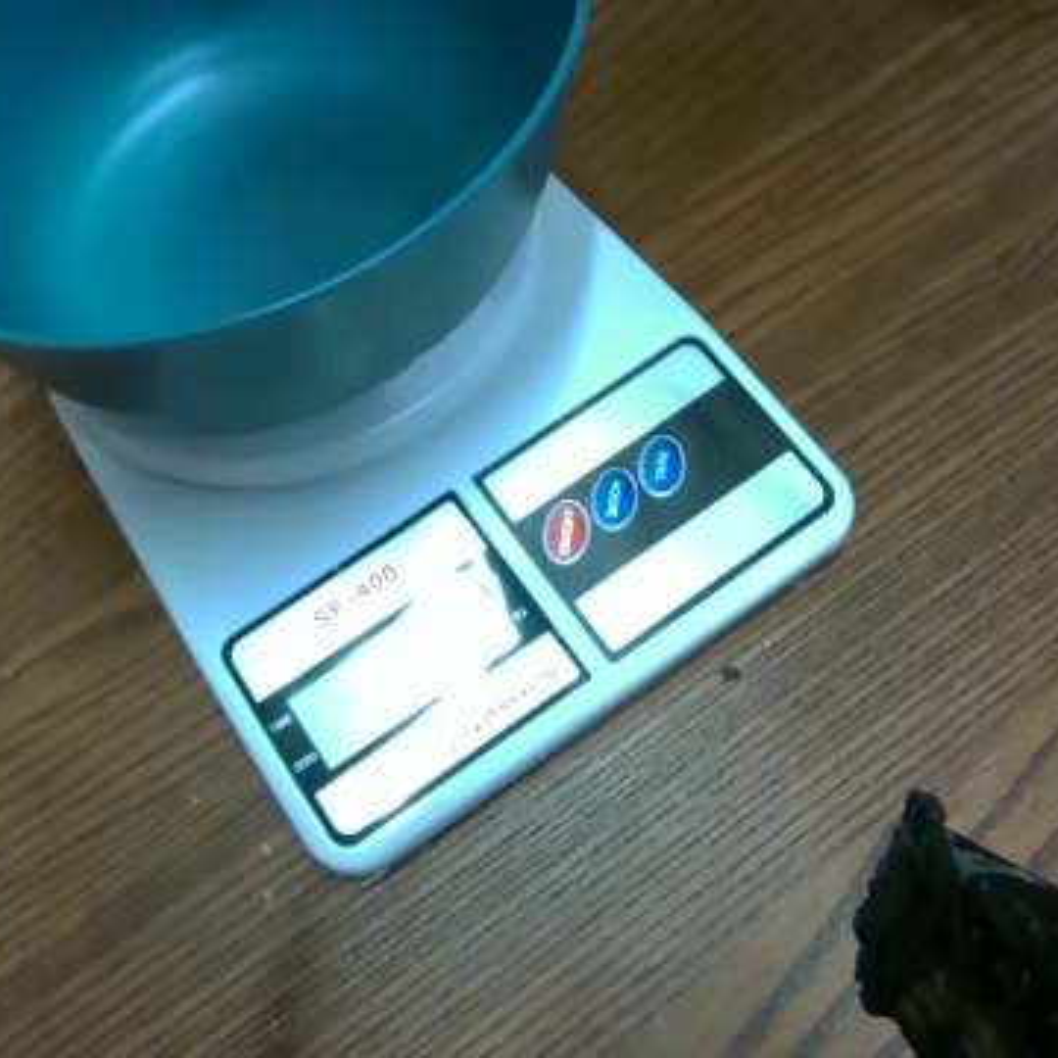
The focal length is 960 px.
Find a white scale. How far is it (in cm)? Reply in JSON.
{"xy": [442, 559], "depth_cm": 22.9}
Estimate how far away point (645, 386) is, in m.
0.239
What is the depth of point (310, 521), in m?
0.235
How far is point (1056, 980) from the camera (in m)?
0.071
